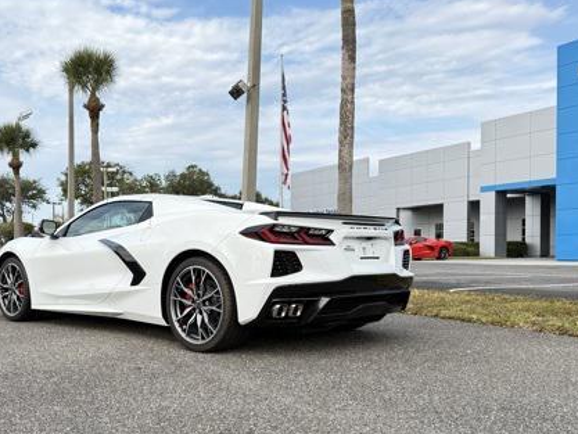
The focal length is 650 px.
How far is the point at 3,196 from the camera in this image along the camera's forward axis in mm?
63663

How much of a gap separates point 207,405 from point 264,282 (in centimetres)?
135

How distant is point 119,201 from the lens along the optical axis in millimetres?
6288

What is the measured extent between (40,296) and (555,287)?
8625mm

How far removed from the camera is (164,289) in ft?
17.8

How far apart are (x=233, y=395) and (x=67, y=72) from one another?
25701 millimetres

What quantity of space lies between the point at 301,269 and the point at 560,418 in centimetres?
203

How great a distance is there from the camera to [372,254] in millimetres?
5335

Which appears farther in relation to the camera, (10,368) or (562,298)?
(562,298)

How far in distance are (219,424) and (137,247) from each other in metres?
2.85

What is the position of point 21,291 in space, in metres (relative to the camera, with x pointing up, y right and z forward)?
(-0.82, -2.93, 6.87)

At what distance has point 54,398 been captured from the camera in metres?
3.52

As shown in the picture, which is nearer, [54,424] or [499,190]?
[54,424]

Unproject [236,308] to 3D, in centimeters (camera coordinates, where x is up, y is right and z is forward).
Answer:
(-68, -39, 480)

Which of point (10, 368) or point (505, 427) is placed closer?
point (505, 427)

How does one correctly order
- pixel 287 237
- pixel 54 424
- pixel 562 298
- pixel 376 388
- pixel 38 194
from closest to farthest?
pixel 54 424
pixel 376 388
pixel 287 237
pixel 562 298
pixel 38 194

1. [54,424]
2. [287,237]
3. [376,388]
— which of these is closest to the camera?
[54,424]

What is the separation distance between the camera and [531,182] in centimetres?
3753

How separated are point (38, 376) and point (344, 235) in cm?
248

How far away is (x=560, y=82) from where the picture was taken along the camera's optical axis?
101ft

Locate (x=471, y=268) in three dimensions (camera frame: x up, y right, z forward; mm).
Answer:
(-1686, 5905, 21478)

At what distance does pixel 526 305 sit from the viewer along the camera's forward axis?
788 cm

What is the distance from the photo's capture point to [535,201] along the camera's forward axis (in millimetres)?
43011
